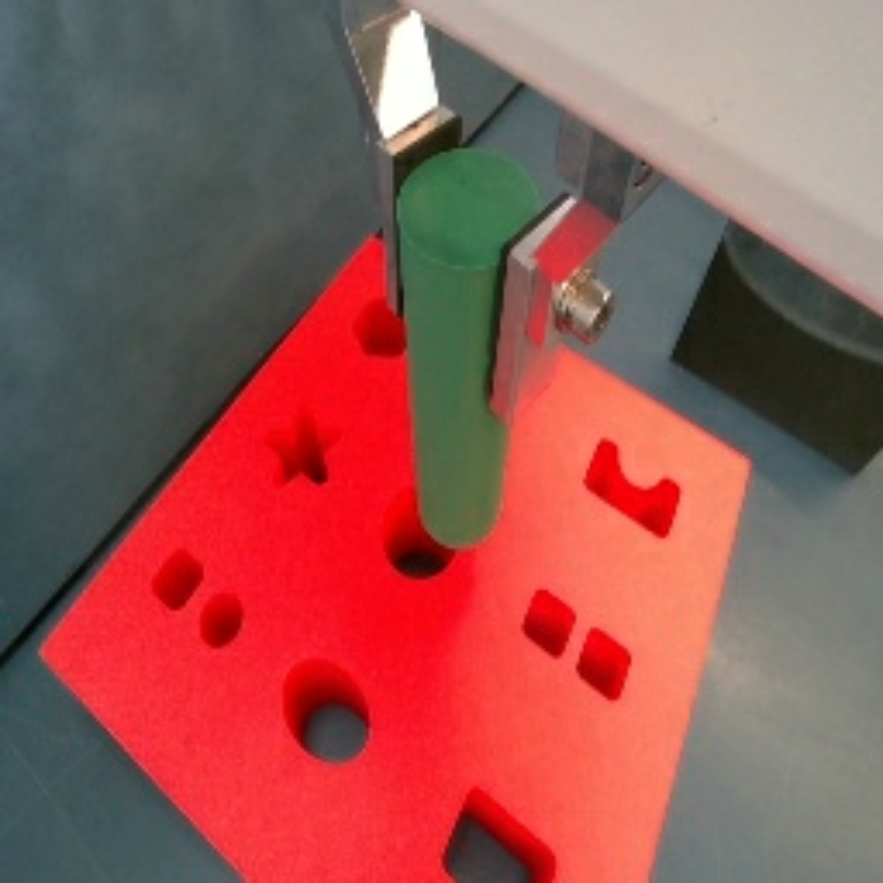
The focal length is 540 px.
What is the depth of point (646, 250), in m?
0.41
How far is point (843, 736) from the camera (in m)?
0.26
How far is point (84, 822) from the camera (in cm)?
23.1
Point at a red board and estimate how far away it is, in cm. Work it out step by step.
Pixel: (539, 688)
Endpoints: (182, 476), (673, 776)
Size in the image = √((673 - 182)² + (776 - 476)²) = 575 px
True size ≈ 22.7 cm
Distance from the camera = focal length · true size / size in the image = 540 · 22.7 / 575 = 21.3 cm
